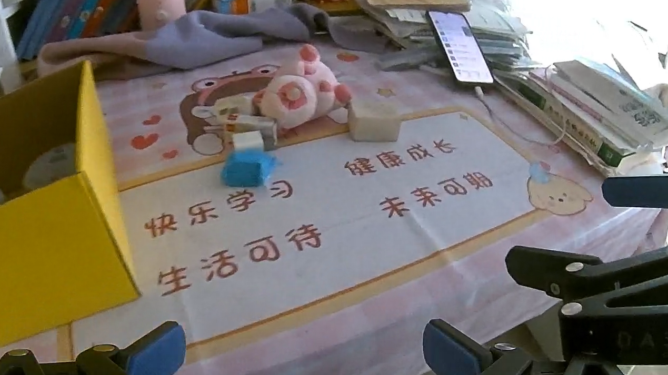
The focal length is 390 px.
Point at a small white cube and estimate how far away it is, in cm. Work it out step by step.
Location: (372, 122)
Endpoints: (348, 119), (401, 122)
Apparent span = √((401 − 348)² + (122 − 119)²) = 53 px
True span ≈ 5.8 cm
Depth = focal length × true span ÷ apparent span = 390 × 5.8 ÷ 53 = 42.7 cm
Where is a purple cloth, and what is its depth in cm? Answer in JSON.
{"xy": [200, 39], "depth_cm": 53.7}
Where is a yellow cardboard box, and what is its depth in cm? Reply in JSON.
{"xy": [45, 260], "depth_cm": 20.6}
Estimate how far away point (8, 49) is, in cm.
47.2
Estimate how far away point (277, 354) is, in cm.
24.4
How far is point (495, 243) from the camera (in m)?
0.316
